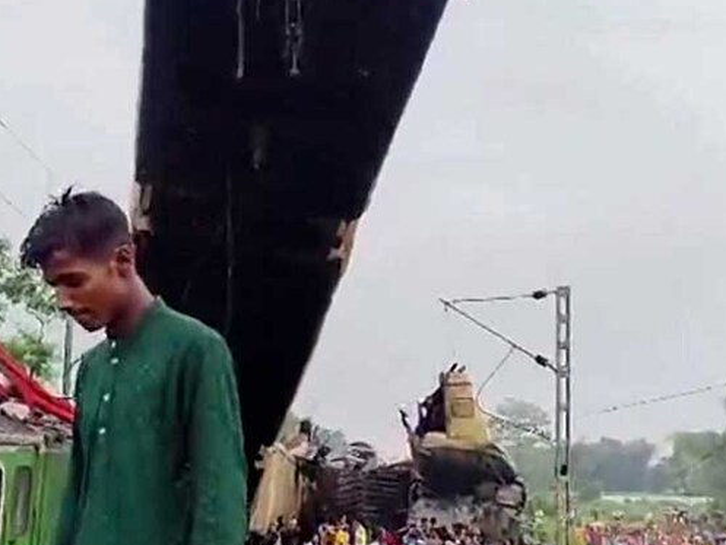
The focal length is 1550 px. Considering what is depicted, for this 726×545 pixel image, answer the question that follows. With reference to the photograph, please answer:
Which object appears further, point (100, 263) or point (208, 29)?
point (208, 29)

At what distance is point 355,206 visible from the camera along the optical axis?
706 cm

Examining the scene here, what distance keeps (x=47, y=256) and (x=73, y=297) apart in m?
0.08

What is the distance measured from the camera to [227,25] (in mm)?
5542

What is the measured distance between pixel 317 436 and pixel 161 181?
56.2ft

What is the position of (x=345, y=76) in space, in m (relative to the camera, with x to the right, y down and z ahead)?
(-0.07, -0.73, 5.79)

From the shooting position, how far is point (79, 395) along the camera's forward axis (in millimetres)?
2538

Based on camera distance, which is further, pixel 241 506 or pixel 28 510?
pixel 28 510

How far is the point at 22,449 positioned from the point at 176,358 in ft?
18.9

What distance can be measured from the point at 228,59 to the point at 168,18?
33 centimetres

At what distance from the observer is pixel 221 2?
5387 mm

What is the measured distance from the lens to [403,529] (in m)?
20.2

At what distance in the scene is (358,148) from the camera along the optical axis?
639 cm

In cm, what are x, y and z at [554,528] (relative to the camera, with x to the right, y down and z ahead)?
(224, 301, 1869)

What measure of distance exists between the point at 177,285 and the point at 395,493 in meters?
14.5

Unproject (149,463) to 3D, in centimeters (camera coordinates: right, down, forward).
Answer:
(-33, 29, 238)

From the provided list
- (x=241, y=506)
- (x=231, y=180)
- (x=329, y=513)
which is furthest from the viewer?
(x=329, y=513)

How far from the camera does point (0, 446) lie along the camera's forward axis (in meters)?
7.53

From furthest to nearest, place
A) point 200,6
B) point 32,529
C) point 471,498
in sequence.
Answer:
1. point 471,498
2. point 32,529
3. point 200,6

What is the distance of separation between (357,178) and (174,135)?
826mm

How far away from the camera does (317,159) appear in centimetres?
656

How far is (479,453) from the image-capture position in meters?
18.5

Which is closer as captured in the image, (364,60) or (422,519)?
(364,60)
